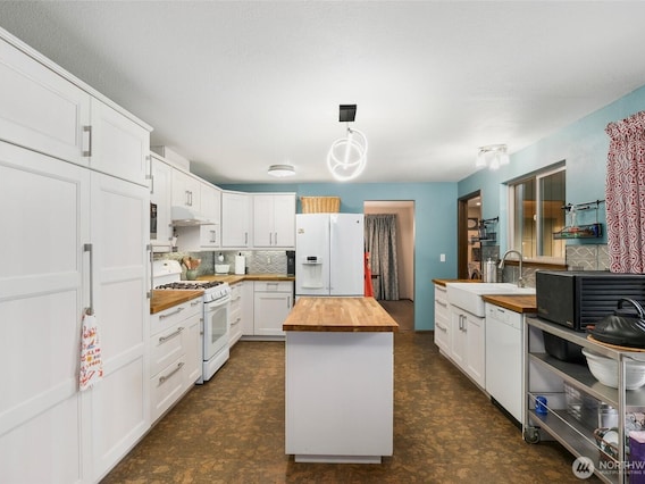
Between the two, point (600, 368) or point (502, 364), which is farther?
point (502, 364)

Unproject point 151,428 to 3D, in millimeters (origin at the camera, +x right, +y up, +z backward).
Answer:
(-1252, -1367, -2393)

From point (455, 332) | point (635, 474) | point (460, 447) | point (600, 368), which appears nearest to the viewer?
point (635, 474)

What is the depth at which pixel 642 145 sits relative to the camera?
6.87ft

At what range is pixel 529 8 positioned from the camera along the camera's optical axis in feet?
4.76

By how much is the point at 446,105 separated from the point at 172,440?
3063 millimetres

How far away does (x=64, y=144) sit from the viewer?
59.8 inches

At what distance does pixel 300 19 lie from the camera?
59.2 inches

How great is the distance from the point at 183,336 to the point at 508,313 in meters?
2.60

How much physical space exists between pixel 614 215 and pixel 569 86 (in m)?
0.90

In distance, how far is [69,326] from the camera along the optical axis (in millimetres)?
1543

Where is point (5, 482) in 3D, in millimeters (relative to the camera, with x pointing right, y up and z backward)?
(-1224, -926, -1245)

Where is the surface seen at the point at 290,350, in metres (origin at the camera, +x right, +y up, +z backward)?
(-0.20, -0.66, -2.01)

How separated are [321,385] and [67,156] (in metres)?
1.81

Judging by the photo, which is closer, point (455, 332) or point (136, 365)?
point (136, 365)

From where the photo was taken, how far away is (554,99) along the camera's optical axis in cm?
237

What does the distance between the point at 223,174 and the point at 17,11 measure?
3227 mm

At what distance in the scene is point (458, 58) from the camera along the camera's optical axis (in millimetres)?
1830

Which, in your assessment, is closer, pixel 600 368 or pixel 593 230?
pixel 600 368

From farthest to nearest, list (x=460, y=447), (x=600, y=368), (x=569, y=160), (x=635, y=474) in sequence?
(x=569, y=160), (x=460, y=447), (x=600, y=368), (x=635, y=474)

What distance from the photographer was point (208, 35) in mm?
1615

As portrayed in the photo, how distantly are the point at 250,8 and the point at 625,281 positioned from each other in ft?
7.81

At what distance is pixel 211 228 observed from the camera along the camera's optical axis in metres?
4.44
